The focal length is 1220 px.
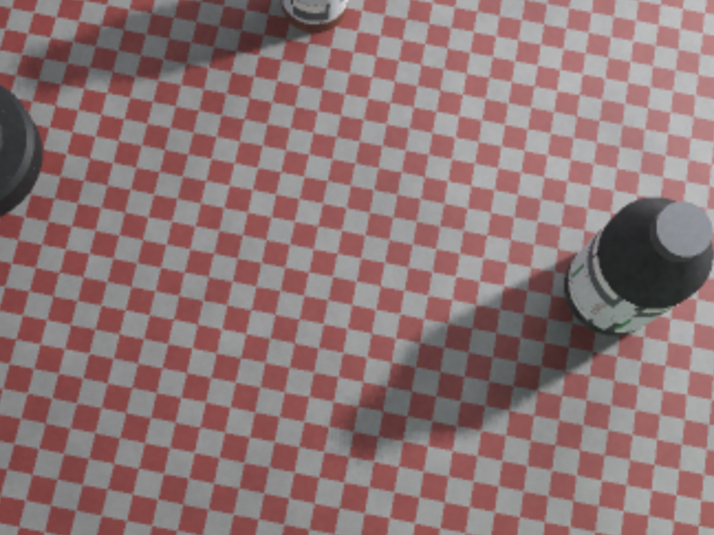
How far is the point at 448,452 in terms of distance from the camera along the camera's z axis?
2.528ft

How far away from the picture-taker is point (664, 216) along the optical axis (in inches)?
25.49

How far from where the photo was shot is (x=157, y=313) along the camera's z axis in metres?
0.781

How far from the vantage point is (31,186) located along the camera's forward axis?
2.582ft

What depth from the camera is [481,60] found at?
82.9 centimetres

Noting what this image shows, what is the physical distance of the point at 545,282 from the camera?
31.38 inches

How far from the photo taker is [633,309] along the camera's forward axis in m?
0.710

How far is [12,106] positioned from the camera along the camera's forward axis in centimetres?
76.9
